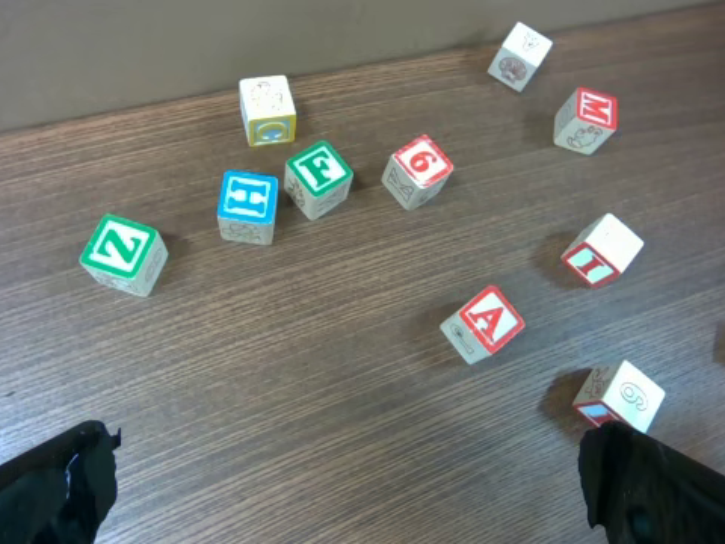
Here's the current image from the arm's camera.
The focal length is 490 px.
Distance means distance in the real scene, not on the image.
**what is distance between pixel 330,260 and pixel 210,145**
approximately 109 mm

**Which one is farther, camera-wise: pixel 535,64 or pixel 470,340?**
pixel 535,64

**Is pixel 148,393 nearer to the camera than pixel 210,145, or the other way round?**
pixel 148,393

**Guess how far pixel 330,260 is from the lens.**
approximately 301 mm

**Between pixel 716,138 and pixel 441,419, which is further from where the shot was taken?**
pixel 716,138

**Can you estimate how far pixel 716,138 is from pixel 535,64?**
approximately 174 mm

